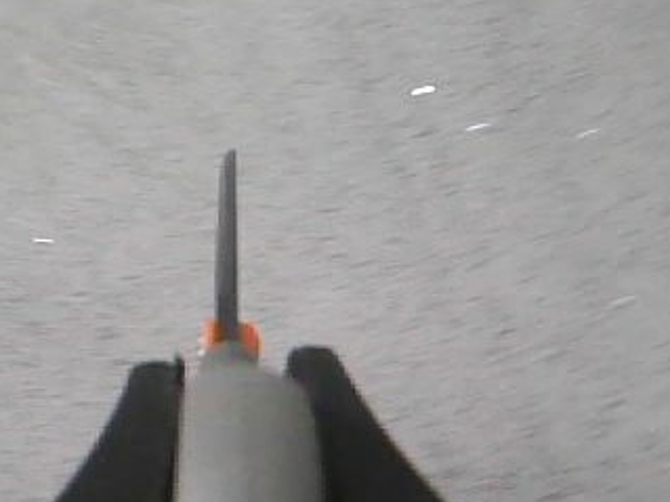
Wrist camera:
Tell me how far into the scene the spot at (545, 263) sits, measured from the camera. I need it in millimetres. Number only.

438

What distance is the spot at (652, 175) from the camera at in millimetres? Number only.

449

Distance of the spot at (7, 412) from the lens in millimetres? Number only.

489

